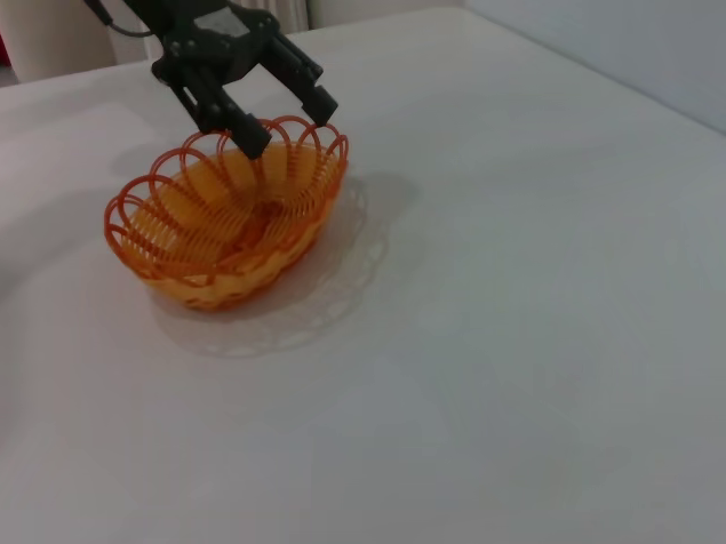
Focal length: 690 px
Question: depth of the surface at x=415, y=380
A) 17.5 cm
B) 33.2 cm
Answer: B

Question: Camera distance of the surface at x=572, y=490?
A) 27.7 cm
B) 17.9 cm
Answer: A

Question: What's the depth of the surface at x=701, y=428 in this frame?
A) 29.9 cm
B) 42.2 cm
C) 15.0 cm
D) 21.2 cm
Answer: A

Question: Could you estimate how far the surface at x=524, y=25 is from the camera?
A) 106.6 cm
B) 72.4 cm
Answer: B

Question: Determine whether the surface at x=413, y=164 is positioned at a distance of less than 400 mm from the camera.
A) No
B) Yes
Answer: A

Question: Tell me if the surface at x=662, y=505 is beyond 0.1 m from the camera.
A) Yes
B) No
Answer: A

